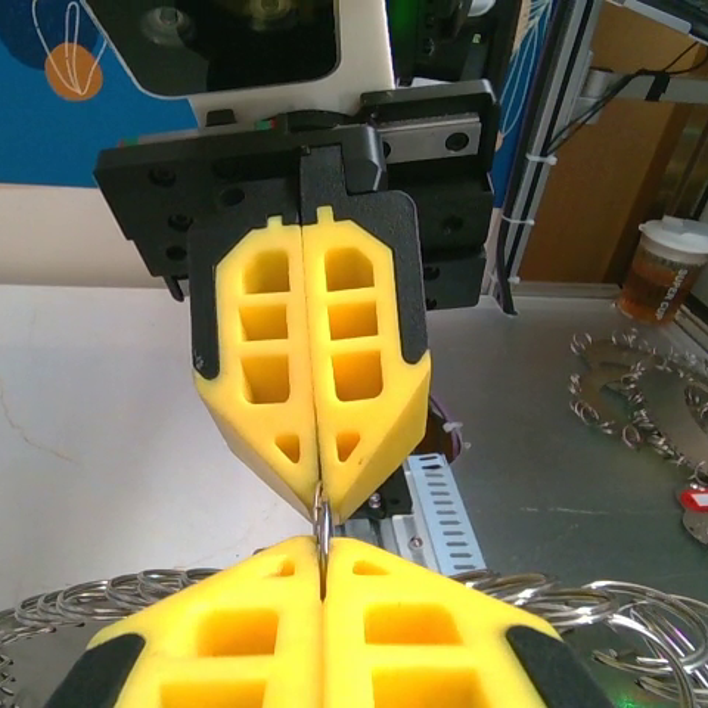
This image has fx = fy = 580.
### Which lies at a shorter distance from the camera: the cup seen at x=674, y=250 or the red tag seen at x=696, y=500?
red tag

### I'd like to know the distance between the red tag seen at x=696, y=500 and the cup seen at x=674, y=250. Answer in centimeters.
35.7

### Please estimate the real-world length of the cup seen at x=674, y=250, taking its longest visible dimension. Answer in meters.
0.143

